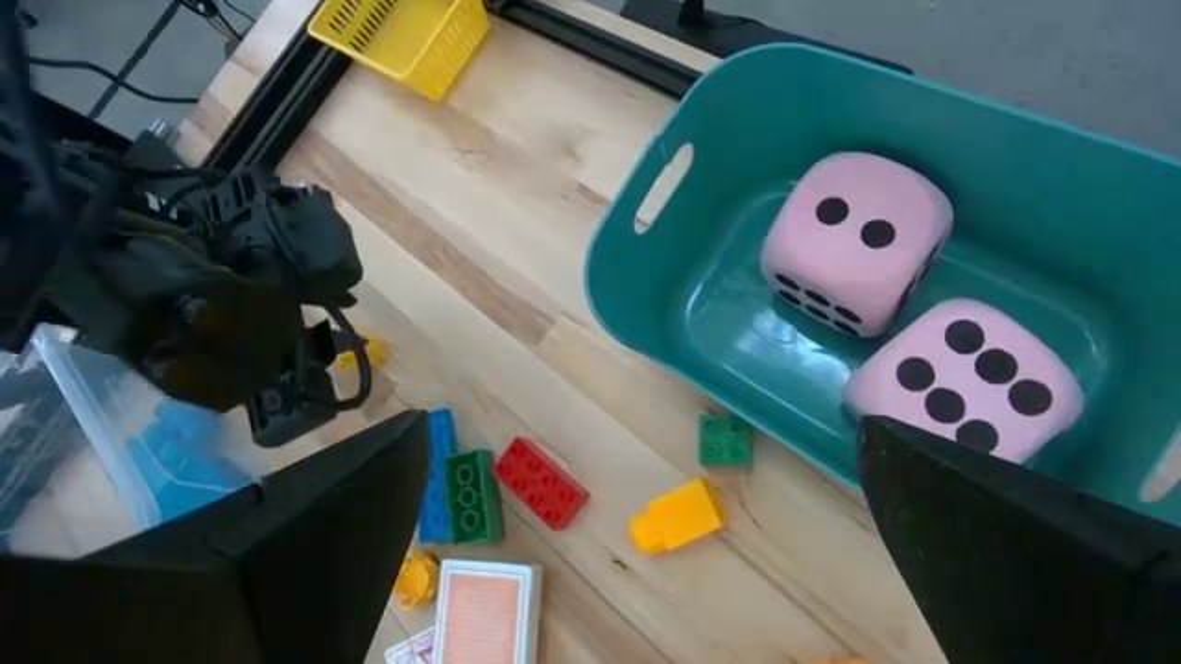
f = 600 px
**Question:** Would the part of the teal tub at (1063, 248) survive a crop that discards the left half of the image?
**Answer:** Yes

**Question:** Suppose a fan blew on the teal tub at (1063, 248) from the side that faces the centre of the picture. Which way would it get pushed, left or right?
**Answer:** Right

